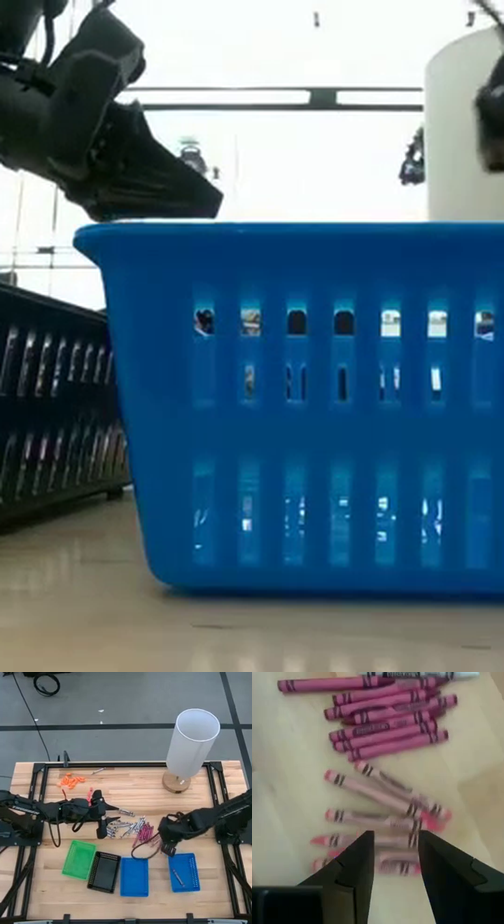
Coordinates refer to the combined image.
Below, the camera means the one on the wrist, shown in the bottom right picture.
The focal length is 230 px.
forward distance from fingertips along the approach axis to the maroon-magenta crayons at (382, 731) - 8.5cm
